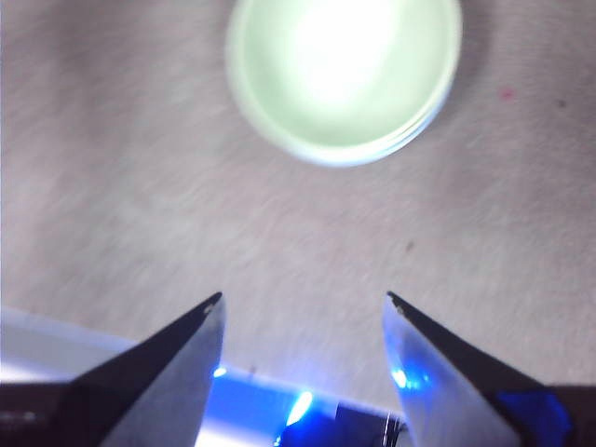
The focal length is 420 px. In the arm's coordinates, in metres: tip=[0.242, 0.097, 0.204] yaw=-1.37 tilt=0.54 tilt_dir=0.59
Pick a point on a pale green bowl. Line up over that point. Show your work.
Pale green bowl: at (338, 79)
Going straight down, the gripper lands at: (357, 286)
Gap right in the image ≈ -0.015 m
Gap up in the image ≈ 0.162 m
Image right, in the arm's axes = (cos(yaw), sin(yaw)) = (cos(-1.37), sin(-1.37)) = (0.199, -0.980)
Image up, in the arm's axes = (-sin(yaw), cos(yaw)) = (0.980, 0.199)
Move = gap right × image right + gap up × image up = -0.015 × (0.199, -0.980) + 0.162 × (0.980, 0.199) = (0.156, 0.047) m
Target = tip + move = (0.242, 0.097) + (0.156, 0.047) = (0.398, 0.144) m
Distance to move = √(0.156² + 0.047²) = 0.163 m
Already lined up (within 0.02 m)? 0.163 ≥ 0.02, so no
